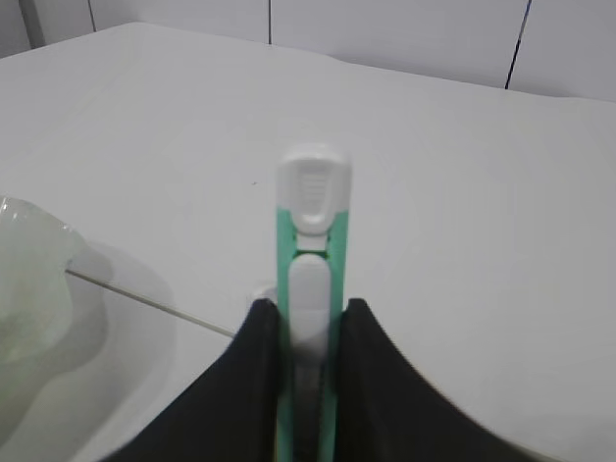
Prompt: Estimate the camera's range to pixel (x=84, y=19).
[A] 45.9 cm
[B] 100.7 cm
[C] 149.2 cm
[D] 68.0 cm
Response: [B]

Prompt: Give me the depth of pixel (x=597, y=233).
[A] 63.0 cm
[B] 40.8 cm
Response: [B]

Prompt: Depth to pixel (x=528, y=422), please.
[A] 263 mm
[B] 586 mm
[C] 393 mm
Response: [A]

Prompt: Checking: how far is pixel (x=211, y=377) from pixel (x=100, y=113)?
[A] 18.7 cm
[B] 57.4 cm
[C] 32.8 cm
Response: [B]

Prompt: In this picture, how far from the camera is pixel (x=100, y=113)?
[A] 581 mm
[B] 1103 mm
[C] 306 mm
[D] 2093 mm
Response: [A]

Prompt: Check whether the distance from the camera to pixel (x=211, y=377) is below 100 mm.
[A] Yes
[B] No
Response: [A]

